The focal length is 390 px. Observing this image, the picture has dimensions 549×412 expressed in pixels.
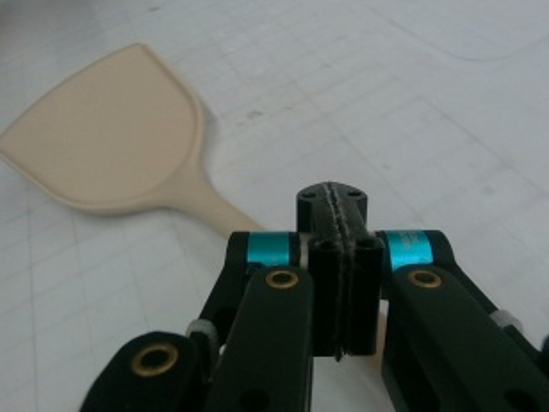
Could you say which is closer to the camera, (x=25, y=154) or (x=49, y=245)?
(x=49, y=245)

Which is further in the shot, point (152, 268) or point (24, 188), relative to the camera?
point (24, 188)

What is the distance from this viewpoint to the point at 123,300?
0.169 metres

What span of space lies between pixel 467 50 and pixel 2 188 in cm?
28.3

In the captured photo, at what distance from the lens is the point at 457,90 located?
0.197 meters

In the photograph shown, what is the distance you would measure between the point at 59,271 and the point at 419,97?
0.199m

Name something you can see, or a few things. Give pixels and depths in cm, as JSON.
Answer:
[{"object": "spatula", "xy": [113, 140], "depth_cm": 23.3}]

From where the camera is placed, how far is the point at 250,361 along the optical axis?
52mm

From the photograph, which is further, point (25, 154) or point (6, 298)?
point (25, 154)

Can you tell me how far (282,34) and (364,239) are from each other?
0.751 feet

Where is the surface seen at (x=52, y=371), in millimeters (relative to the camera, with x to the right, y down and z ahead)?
(-88, 66, 157)

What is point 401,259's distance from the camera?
0.243 feet

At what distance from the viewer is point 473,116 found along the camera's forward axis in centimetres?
18.4

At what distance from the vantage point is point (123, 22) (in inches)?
13.16

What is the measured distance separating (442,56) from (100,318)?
221 millimetres

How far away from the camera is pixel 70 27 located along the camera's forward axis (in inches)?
13.95

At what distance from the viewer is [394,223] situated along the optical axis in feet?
0.525

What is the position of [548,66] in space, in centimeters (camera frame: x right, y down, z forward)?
(14.1, -7.2, 19.2)
